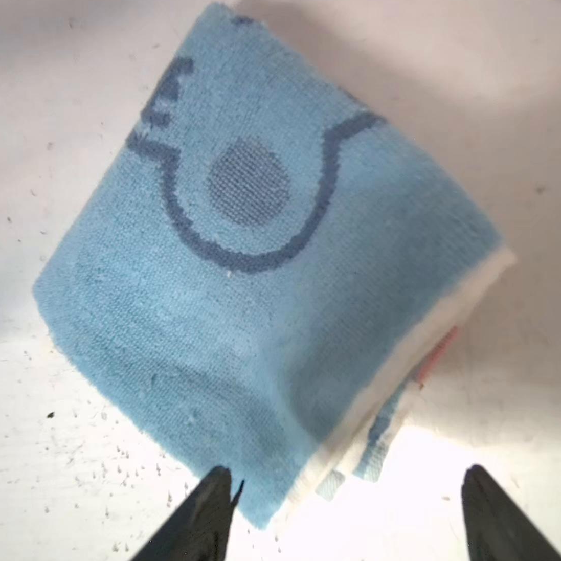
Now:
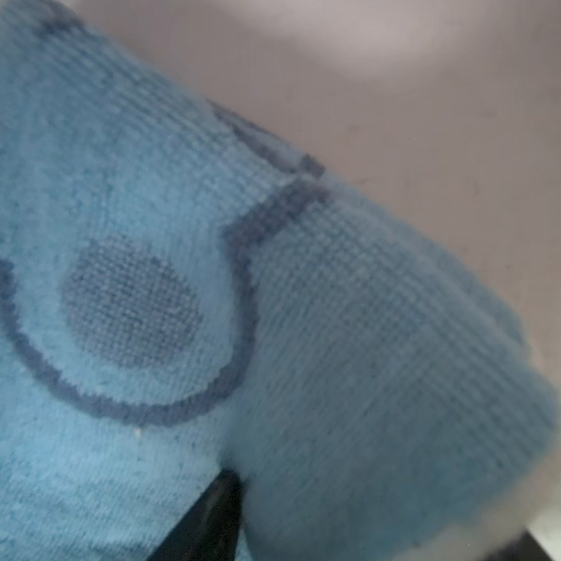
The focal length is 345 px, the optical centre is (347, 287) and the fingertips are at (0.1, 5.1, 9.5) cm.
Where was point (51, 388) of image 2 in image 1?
[181, 233]
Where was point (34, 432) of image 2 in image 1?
[157, 267]
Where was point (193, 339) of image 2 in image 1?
[280, 211]
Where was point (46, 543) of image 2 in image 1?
[146, 355]
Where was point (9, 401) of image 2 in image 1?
[149, 241]
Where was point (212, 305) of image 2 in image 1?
[301, 186]
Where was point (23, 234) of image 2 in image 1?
[192, 133]
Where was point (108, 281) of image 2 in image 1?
[241, 163]
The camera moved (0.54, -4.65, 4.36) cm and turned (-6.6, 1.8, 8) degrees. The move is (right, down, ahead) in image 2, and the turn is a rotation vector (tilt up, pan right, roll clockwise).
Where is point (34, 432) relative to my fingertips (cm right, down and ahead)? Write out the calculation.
Match in image 1: (157, 267)
Lens distortion: small
With the camera's turn undone = (157, 267) rotated by (6.6, -1.8, -8) degrees = (137, 254)
Parallax in y = 254 - 432 = -178 px
Pixels from centre = 254 - 287 = -33 px
Depth = (focal length * move down - pixels from centre * move ahead) / parallax = (345 * (-4.65) - (-33) * 4.36) / (-178) = (-1604.25 - (-143.88)) / (-178) = -1460.37 / (-178) = 8.2 cm
Right of the camera ≈ -7.5 cm
Down from the camera ≈ 3.2 cm
Offset = (right, down, depth) - fingertips = (-7.5, 3.2, 8.2) - (0.1, 5.1, 9.5) = (-7.6, -1.9, -1.3) cm
Between the fingers? no
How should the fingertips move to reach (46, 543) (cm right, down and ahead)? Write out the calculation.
Match in image 1: (146, 355)
Lens distortion: small
With the camera's turn undone = (146, 355) rotated by (6.6, -1.8, -8) degrees = (144, 343)
Parallax in y = 343 - 543 = -200 px
Pixels from centre = 343 - 287 = 56 px
Depth = (focal length * move down - pixels from centre * move ahead) / parallax = (345 * (-4.65) - 56 * 4.36) / (-200) = (-1604.25 - 244.16) / (-200) = -1848.41 / (-200) = 9.2 cm
Right of the camera ≈ -8.0 cm
Down from the camera ≈ 6.4 cm
Offset = (right, down, depth) - fingertips = (-8.0, 6.4, 9.2) - (0.1, 5.1, 9.5) = (-8.1, 1.3, -0.3) cm
Between the fingers? no
